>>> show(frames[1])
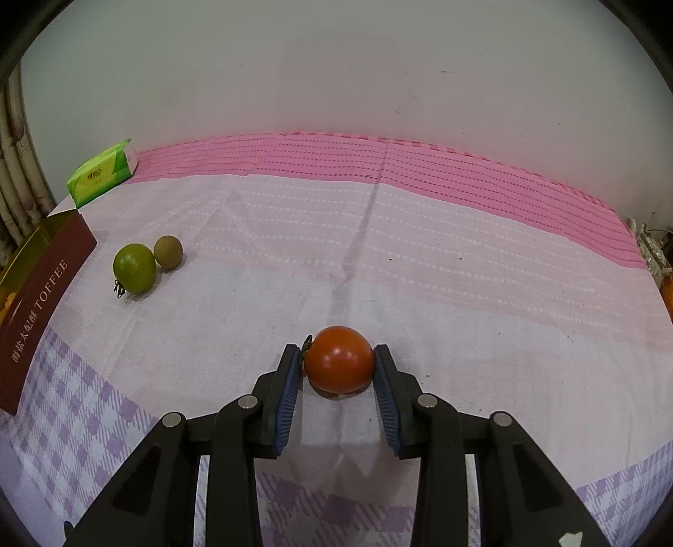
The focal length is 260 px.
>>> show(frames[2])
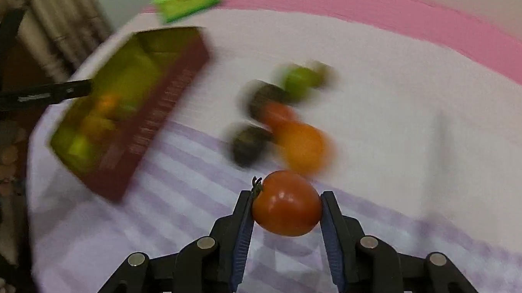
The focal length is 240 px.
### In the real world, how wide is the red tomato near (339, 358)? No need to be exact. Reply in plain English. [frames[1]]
Somewhere near 3 cm.

